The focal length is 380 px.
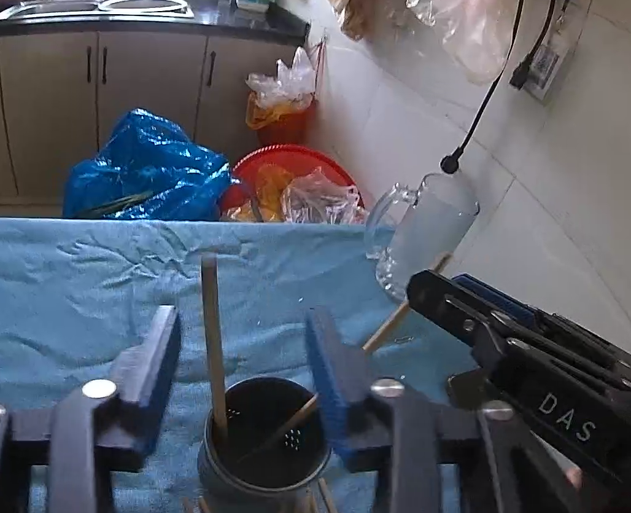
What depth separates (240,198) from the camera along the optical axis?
732mm

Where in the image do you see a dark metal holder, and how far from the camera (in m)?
(266,454), 0.237 m

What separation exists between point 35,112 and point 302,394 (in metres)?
1.321

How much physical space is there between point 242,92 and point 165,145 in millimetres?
648

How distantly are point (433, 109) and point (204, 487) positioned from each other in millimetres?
723

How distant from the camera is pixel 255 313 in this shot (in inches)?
15.85

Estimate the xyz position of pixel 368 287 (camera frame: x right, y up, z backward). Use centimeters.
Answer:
(6.9, -4.0, -48.8)

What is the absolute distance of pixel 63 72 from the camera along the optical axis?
0.919 meters

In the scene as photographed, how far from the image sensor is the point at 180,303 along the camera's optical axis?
14.85 inches

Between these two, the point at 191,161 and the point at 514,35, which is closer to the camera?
the point at 514,35

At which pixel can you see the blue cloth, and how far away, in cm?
(13, 299), 29.5 cm

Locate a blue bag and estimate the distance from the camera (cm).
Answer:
(150, 170), 68.5 cm

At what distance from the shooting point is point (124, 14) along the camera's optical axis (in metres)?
0.933

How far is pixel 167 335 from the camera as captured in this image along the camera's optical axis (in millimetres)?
102

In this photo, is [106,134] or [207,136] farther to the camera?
[207,136]

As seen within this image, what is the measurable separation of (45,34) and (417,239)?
1.215 m

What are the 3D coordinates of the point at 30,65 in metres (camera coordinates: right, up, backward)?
(-0.904, 0.613, -0.844)

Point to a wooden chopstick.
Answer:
(213, 350)

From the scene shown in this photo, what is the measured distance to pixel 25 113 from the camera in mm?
949

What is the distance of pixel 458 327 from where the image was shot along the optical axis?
0.148 meters

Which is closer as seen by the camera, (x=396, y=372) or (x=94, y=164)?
(x=396, y=372)

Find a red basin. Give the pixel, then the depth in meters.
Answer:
[291,178], 0.894 meters
